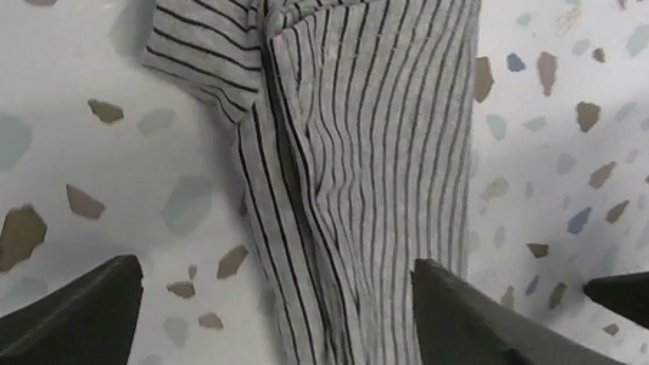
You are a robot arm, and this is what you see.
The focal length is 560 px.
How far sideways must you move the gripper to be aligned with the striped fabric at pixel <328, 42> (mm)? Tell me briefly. Something like 15 mm right.
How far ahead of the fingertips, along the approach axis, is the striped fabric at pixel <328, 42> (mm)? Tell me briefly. Around 68 mm to go.
